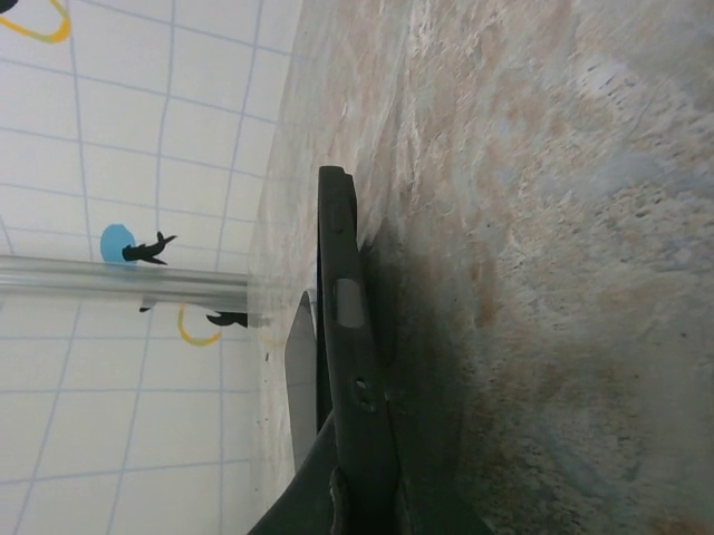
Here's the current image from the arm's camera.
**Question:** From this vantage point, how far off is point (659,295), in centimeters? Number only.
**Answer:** 6.5

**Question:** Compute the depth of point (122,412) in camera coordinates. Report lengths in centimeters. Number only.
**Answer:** 48.6

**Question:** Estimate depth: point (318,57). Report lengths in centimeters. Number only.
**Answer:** 29.4

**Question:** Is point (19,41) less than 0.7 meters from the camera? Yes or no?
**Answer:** Yes

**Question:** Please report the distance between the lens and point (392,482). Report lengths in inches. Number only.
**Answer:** 2.8

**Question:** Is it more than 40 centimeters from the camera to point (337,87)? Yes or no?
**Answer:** No

